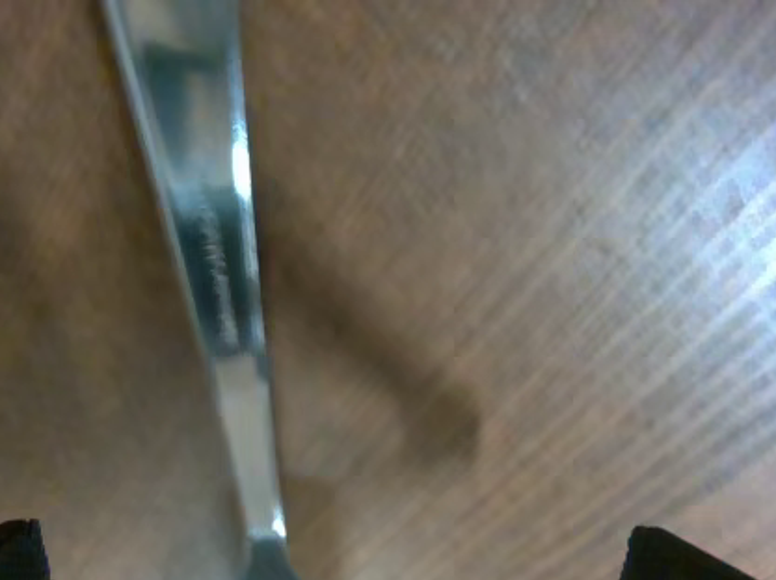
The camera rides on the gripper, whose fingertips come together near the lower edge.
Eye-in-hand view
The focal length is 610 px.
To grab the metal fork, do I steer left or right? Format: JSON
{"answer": "left"}
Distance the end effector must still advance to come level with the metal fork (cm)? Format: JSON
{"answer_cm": 2.7}
